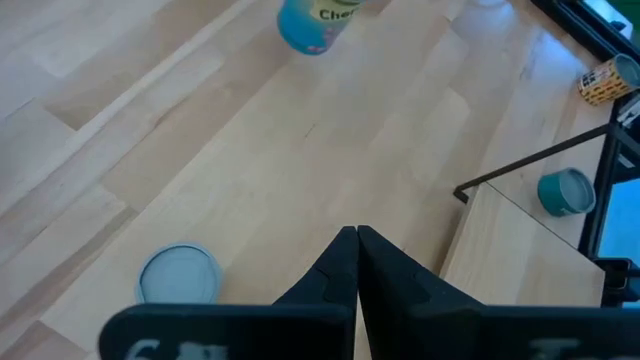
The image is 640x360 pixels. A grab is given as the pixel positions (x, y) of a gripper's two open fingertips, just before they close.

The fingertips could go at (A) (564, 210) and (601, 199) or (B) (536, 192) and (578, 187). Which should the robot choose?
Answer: B

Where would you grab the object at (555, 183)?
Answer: [[548, 166], [571, 223]]

